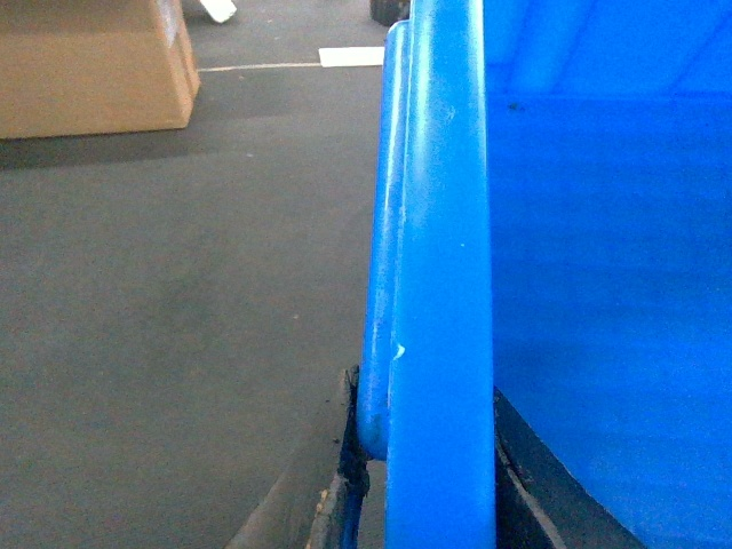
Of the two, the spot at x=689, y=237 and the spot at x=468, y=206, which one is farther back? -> the spot at x=689, y=237
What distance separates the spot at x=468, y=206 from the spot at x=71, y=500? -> 44.3 cm
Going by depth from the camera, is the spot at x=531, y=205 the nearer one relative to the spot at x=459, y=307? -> no
